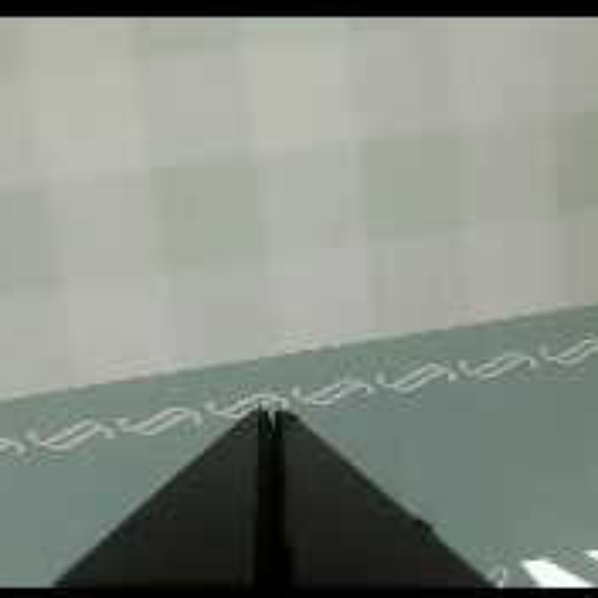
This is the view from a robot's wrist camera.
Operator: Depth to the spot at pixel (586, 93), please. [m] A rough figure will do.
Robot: Close to 0.32 meters.
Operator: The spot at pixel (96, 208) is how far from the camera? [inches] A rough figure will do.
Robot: The camera is 12 inches from the spot at pixel (96, 208).
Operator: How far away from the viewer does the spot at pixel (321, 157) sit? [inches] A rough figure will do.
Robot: Maybe 12 inches.
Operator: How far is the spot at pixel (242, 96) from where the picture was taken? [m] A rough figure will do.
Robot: Roughly 0.30 meters from the viewpoint.
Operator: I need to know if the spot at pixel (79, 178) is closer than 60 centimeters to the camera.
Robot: yep
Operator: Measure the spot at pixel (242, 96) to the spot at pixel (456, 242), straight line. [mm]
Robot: approx 101 millimeters
